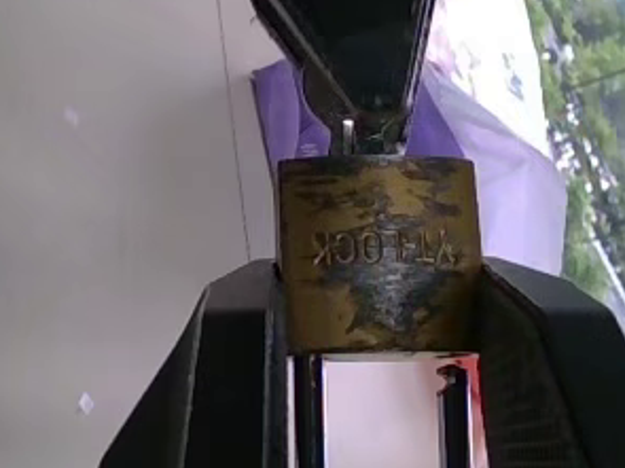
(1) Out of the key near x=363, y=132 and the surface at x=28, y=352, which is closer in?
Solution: key near x=363, y=132
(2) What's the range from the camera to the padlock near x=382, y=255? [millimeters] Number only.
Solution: 98
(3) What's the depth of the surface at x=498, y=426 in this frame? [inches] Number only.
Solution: 3.5
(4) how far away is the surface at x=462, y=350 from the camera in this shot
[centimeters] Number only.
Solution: 9.8
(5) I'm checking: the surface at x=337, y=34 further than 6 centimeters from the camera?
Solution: yes
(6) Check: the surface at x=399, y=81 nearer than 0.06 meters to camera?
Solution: no
